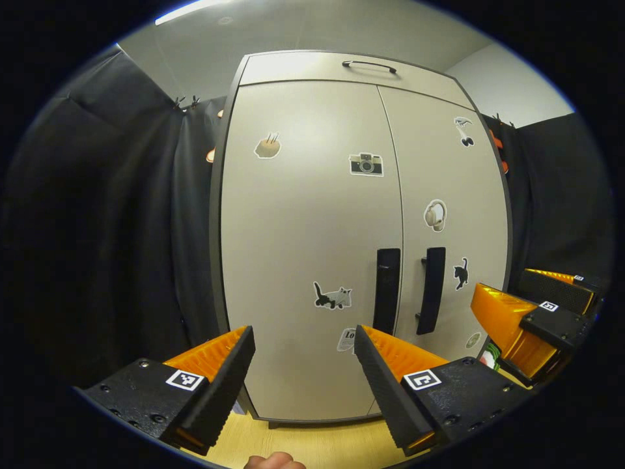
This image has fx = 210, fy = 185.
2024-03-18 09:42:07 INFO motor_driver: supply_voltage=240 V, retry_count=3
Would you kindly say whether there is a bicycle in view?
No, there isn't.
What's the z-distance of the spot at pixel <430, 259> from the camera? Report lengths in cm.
About 22.5 cm
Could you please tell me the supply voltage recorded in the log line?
240 V
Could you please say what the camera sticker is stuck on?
The left cabinet door
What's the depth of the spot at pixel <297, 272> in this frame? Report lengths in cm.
About 26.1 cm
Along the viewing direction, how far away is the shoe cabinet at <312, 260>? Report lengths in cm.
About 26.2 cm
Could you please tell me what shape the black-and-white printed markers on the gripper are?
Square
